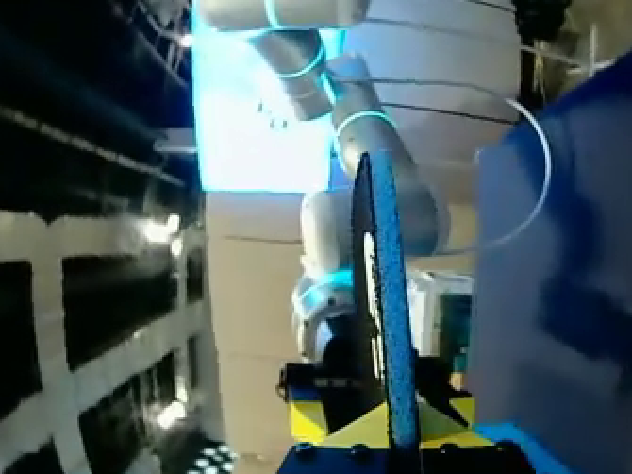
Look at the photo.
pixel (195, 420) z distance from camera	7.32 metres
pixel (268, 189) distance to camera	1.94 metres
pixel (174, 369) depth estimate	7.19 metres
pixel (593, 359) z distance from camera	0.45 metres
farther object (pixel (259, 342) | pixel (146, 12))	pixel (146, 12)
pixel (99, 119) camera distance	4.94 metres
